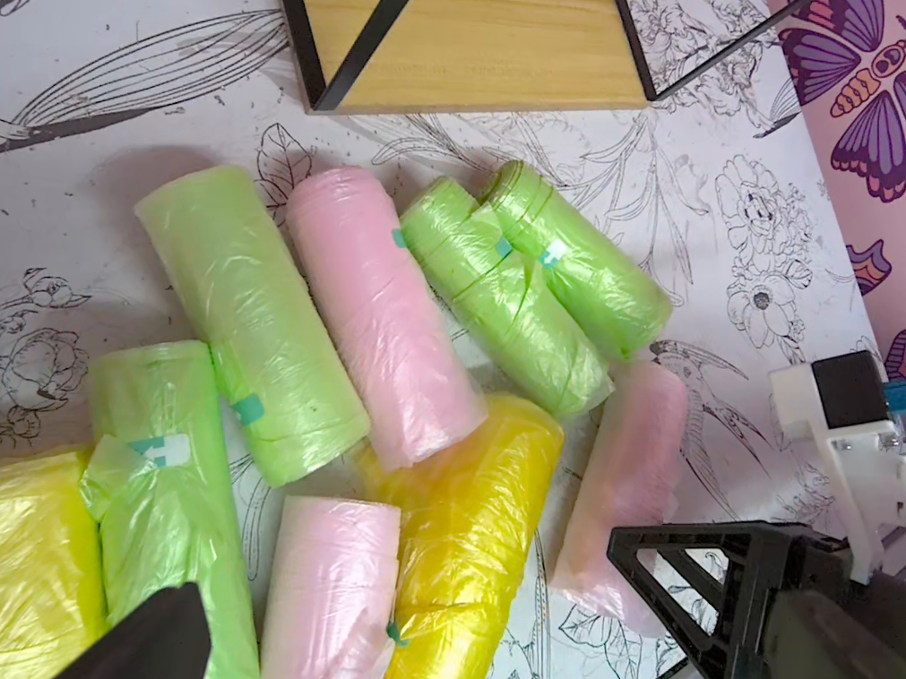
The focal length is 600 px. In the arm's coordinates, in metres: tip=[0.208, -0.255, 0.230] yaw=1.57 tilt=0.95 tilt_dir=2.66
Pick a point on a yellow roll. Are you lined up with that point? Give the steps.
Yellow roll: at (470, 498)
Spot straight below the gripper: (246, 557)
Gap right in the picture ≈ 0.097 m
Gap up in the picture ≈ 0.021 m
Picture right, in the arm's axes = (cos(yaw), sin(yaw)) = (cos(1.57), sin(1.57)) = (0.001, 1.000)
Picture up, in the arm's axes = (-sin(yaw), cos(yaw)) = (-1.000, 0.001)
Move = gap right × picture right + gap up × picture up = 0.097 × (0.001, 1.000) + 0.021 × (-1.000, 0.001) = (-0.021, 0.097) m
Target = tip + move = (0.208, -0.255) + (-0.021, 0.097) = (0.187, -0.158) m
Length of the move = √((-0.021)² + 0.097²) = 0.099 m
Lined up (within 0.02 m)? 0.099 ≥ 0.02, so no
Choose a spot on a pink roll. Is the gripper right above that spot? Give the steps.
Pink roll: at (422, 397)
Spot straight below the gripper: (246, 557)
Gap right in the picture ≈ 0.069 m
Gap up in the picture ≈ 0.064 m
Picture right, in the arm's axes = (cos(yaw), sin(yaw)) = (cos(1.57), sin(1.57)) = (0.001, 1.000)
Picture up, in the arm's axes = (-sin(yaw), cos(yaw)) = (-1.000, 0.001)
Move = gap right × picture right + gap up × picture up = 0.069 × (0.001, 1.000) + 0.064 × (-1.000, 0.001) = (-0.064, 0.069) m
Target = tip + move = (0.208, -0.255) + (-0.064, 0.069) = (0.144, -0.186) m
Length of the move = √((-0.064)² + 0.069²) = 0.094 m
Lined up (within 0.02 m)? 0.094 ≥ 0.02, so no
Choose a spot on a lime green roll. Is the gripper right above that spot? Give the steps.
Lime green roll: at (619, 304)
Spot straight below the gripper: (246, 557)
Gap right in the picture ≈ 0.201 m
Gap up in the picture ≈ 0.128 m
Picture right, in the arm's axes = (cos(yaw), sin(yaw)) = (cos(1.57), sin(1.57)) = (0.001, 1.000)
Picture up, in the arm's axes = (-sin(yaw), cos(yaw)) = (-1.000, 0.001)
Move = gap right × picture right + gap up × picture up = 0.201 × (0.001, 1.000) + 0.128 × (-1.000, 0.001) = (-0.128, 0.201) m
Target = tip + move = (0.208, -0.255) + (-0.128, 0.201) = (0.080, -0.054) m
Length of the move = √((-0.128)² + 0.201²) = 0.238 m
Lined up (within 0.02 m)? 0.238 ≥ 0.02, so no
